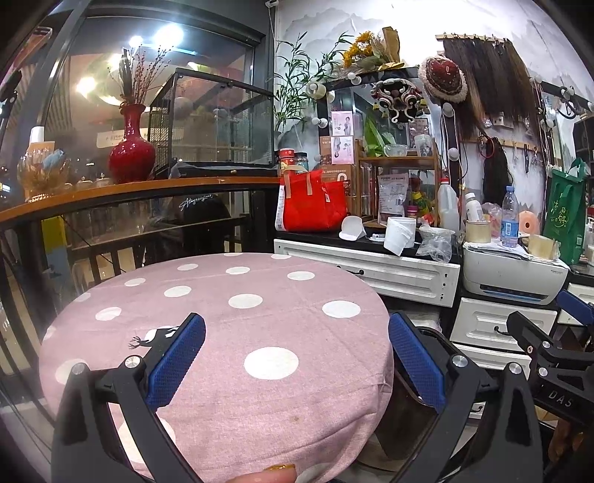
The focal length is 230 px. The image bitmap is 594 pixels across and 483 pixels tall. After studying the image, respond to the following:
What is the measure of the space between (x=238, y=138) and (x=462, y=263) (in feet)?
4.414

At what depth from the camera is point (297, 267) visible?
0.664 meters

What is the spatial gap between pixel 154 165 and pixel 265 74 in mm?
1080

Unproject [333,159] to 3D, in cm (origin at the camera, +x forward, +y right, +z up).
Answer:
(107.0, 17.7, 44.8)

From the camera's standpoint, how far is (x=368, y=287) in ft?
1.656

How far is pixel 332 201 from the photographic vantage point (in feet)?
3.135

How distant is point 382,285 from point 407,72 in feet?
3.424

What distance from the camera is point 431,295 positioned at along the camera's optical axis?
25.92 inches

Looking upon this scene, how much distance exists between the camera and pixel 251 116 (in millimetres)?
1219

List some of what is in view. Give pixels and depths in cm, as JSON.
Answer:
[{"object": "red vase", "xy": [132, 145], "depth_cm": 70.3}, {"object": "pink polka-dot tablecloth", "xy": [230, 327], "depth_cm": 35.6}]

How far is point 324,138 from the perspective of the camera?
3.570ft

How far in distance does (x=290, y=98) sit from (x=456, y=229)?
3.949ft

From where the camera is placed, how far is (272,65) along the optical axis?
1244 millimetres

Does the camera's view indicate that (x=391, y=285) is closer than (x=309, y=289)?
No

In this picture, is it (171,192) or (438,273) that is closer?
(438,273)

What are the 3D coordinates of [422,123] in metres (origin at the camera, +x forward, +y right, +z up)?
(0.868, 0.607, 0.615)

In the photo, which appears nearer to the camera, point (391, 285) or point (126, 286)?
point (126, 286)

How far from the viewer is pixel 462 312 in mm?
599
